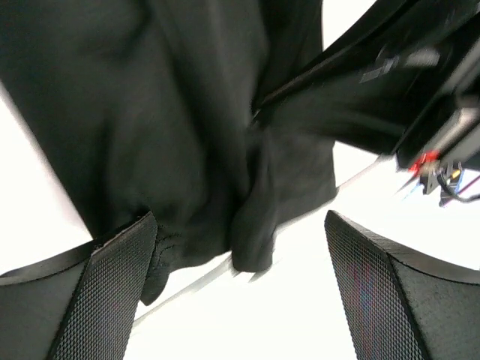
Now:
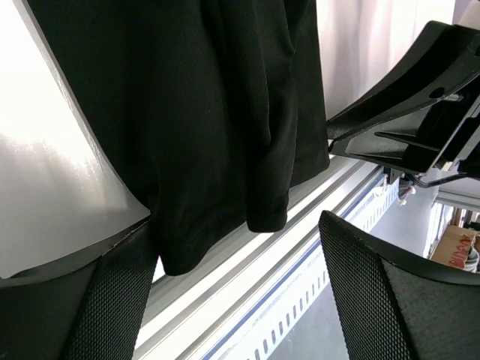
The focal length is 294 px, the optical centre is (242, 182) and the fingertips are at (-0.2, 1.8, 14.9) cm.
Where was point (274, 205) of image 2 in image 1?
[257, 246]
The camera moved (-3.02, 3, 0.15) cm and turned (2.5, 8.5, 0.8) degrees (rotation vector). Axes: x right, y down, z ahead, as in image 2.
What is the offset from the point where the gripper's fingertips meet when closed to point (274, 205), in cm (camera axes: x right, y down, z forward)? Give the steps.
Match in image 1: (257, 246)
Lens distortion: small
Corrected for the turn = (257, 246) rotated by (-2.5, -8.5, -0.8) degrees = (214, 260)
Disparity in x = 214 - 274 = -60 px
Pixels from centre = 214 - 242 = -28 px
Depth = (focal length * move right - pixels from centre * move ahead) / disparity = (294 * (-3.02) - (-28) * 0.15) / (-60) = (-887.88 - (-4.2)) / (-60) = -883.68 / (-60) = 14.7 cm
Right of the camera = (x - centre x) * depth / focal length = (274 - 242) * 14.7 / 294 = 1.6 cm
Down from the camera = (y - centre y) * depth / focal length = (205 - 182) * 14.7 / 294 = 1.1 cm
Offset = (right, down, depth) - fingertips = (1.6, 1.1, 14.7) - (-0.2, 1.8, 14.9) = (1.8, -0.7, -0.2) cm
Between the fingers? yes
